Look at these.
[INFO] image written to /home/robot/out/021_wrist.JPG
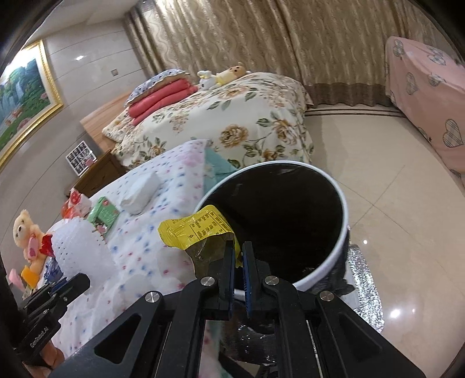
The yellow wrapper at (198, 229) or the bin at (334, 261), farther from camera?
the bin
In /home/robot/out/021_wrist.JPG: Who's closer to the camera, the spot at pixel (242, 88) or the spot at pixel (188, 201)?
the spot at pixel (188, 201)
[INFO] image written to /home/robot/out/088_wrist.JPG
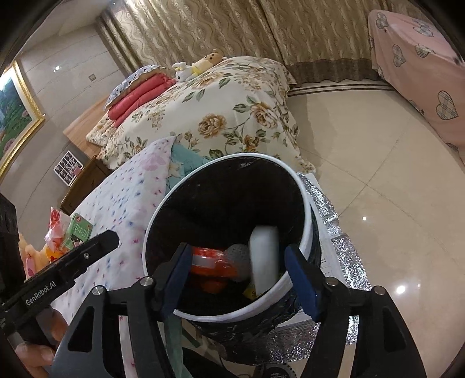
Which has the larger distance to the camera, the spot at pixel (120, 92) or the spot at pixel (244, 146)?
the spot at pixel (120, 92)
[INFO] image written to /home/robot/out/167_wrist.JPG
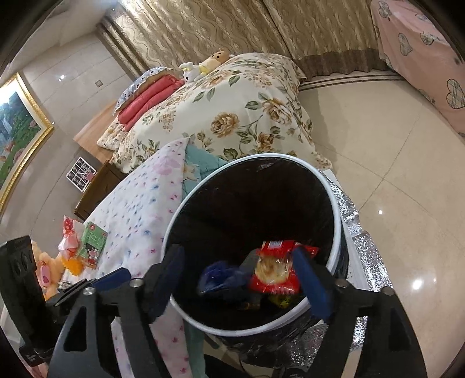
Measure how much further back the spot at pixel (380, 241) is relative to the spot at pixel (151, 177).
approximately 139 millimeters
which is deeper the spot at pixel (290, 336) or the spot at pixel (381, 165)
the spot at pixel (381, 165)
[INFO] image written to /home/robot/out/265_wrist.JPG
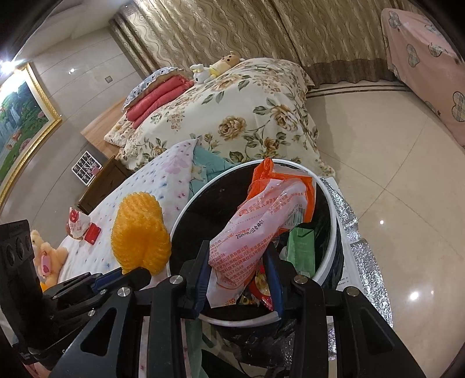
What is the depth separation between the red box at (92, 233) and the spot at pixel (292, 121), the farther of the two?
approximately 335 millimeters
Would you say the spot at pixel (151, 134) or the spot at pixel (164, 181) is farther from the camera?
the spot at pixel (151, 134)
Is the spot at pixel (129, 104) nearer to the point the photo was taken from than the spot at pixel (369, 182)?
no
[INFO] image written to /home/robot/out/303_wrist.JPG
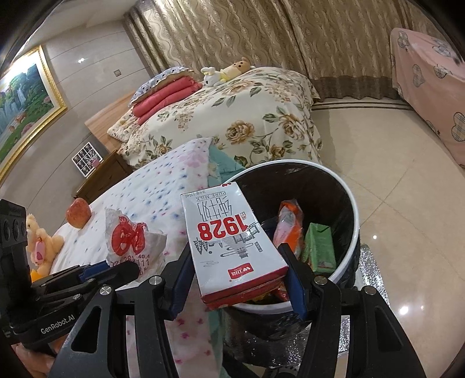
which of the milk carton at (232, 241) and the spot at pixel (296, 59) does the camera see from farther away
the spot at pixel (296, 59)
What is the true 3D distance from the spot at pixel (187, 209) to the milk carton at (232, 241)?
approximately 41 millimeters
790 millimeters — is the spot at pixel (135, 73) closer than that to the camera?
no
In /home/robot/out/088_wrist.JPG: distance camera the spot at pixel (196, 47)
approximately 1353 millimeters
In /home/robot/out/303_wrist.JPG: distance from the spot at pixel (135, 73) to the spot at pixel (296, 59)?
approximately 1943 millimeters
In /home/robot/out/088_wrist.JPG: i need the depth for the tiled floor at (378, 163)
approximately 633 millimeters
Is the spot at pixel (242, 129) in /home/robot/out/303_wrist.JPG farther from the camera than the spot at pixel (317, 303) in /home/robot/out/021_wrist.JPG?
yes
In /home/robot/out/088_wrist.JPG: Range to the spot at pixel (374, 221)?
approximately 506 millimeters
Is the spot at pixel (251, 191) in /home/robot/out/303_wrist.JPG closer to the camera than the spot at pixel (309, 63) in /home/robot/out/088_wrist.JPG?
yes
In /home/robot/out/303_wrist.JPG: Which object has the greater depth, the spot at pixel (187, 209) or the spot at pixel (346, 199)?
the spot at pixel (346, 199)
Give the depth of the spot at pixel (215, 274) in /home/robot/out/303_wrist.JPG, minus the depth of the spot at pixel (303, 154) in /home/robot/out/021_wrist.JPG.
-664 millimeters
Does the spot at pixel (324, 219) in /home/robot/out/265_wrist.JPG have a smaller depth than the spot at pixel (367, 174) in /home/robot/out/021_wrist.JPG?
yes
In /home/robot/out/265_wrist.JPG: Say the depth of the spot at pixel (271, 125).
approximately 714 millimeters
